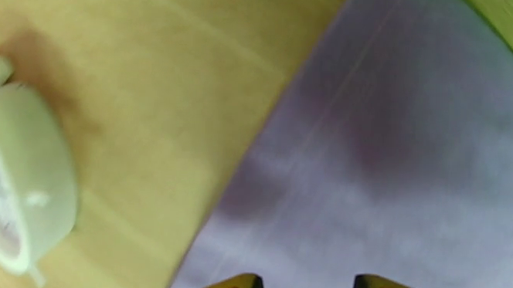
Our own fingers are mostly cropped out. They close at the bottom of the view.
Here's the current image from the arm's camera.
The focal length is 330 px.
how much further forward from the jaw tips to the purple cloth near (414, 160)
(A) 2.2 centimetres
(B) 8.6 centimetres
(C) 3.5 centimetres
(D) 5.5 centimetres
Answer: (C) 3.5 centimetres
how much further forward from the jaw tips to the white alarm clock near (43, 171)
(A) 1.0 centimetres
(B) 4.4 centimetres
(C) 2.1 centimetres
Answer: (C) 2.1 centimetres
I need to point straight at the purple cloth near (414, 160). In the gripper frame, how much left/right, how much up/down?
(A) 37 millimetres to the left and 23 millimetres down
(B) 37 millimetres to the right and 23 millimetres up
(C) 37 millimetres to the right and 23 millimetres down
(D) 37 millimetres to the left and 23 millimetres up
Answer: (B) 37 millimetres to the right and 23 millimetres up
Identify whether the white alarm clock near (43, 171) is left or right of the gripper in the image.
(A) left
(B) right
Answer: (A) left
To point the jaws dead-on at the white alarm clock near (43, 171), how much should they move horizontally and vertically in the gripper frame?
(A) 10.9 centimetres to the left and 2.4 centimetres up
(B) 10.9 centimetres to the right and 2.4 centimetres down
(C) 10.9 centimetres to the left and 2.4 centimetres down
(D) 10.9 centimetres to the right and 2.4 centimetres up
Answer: (A) 10.9 centimetres to the left and 2.4 centimetres up
